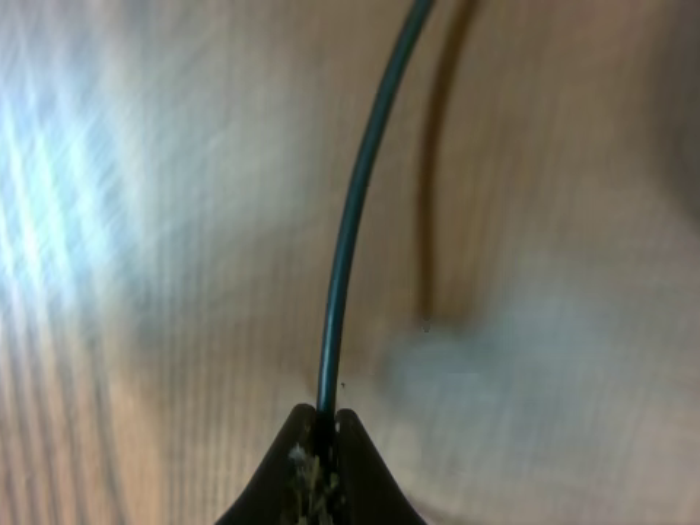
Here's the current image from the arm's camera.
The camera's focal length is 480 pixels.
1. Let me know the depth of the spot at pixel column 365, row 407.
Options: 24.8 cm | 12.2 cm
12.2 cm
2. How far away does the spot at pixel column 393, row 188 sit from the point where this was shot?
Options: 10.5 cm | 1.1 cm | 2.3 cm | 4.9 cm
10.5 cm
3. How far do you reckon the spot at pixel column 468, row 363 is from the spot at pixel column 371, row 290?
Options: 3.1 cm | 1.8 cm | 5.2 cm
3.1 cm
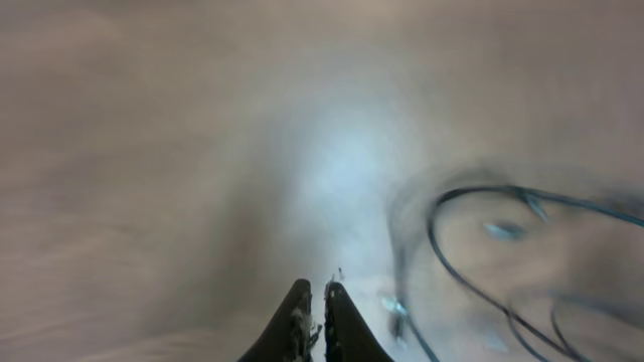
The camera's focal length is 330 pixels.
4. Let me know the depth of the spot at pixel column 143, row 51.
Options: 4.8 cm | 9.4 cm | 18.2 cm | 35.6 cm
35.6 cm
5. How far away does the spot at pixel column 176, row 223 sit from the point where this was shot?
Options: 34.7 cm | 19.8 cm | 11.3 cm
34.7 cm
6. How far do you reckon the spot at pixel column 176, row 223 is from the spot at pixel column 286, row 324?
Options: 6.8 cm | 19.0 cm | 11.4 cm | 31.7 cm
31.7 cm
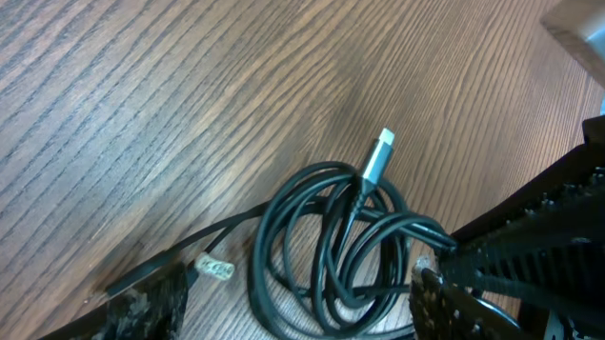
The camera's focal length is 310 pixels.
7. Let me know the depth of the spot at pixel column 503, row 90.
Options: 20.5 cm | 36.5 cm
36.5 cm
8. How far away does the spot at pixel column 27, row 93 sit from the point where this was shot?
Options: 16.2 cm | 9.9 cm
16.2 cm
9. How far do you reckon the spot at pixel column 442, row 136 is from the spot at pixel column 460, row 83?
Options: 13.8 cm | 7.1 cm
7.1 cm
